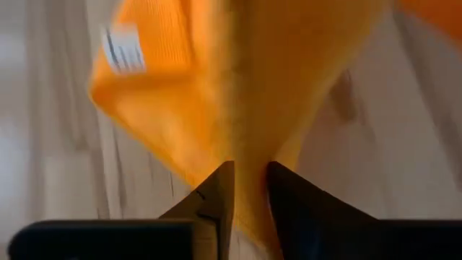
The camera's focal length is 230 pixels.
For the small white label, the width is one inch.
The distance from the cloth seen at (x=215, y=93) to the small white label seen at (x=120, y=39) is three inches.
